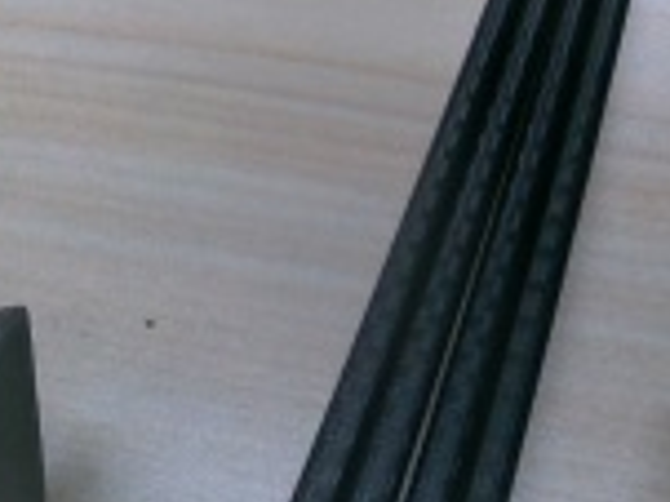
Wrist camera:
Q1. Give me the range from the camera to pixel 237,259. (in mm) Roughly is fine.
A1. About 119 mm.

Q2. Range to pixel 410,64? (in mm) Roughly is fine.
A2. About 137 mm.

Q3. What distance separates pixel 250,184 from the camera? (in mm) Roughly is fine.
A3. About 126 mm.

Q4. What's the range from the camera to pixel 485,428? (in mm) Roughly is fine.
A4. About 105 mm.

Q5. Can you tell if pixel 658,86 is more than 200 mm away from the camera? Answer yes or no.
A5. No.

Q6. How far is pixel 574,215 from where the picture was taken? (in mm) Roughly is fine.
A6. About 121 mm.

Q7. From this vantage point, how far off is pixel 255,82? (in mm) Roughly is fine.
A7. About 135 mm.

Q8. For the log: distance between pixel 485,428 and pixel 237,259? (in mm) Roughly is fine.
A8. About 37 mm.

